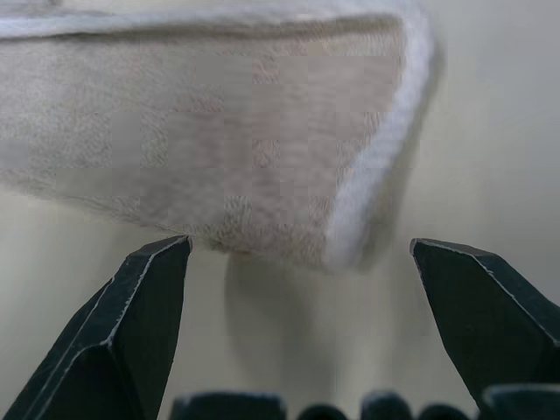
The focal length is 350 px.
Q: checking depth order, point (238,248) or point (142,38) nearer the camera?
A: Point (238,248).
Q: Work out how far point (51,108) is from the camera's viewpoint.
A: 0.150 m.
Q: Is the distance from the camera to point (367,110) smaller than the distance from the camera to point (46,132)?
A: Yep.
